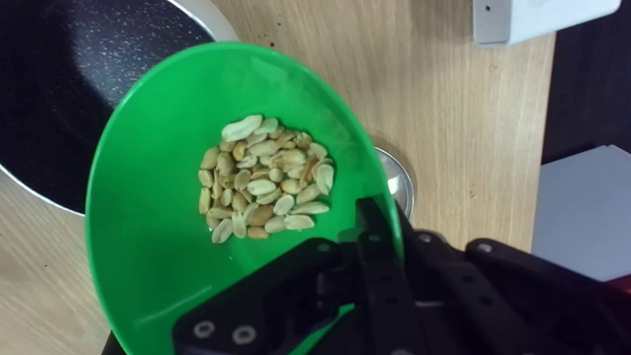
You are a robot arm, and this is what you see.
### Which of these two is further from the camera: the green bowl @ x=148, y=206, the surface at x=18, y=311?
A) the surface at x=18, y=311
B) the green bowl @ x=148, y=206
A

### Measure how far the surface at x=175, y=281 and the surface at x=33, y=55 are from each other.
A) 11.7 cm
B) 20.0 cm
B

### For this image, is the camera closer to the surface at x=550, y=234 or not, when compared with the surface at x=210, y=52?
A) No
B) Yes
A

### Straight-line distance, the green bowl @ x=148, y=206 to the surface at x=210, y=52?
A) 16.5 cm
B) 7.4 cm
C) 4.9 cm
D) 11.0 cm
D

